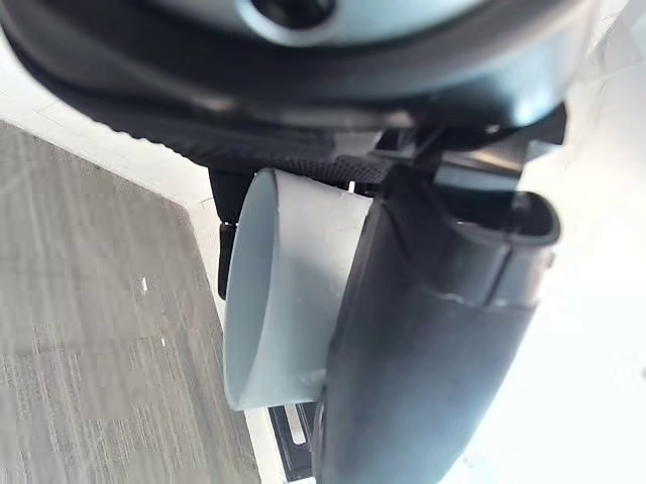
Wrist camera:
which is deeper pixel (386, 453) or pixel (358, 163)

Pixel (358, 163).

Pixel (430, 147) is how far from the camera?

About 5.6 centimetres.

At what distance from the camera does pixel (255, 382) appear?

About 9.1 centimetres.

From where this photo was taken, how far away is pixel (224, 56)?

About 4.3 centimetres.

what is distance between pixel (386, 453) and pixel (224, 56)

About 7.8 centimetres.

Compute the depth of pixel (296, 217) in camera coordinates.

About 9.1 centimetres.

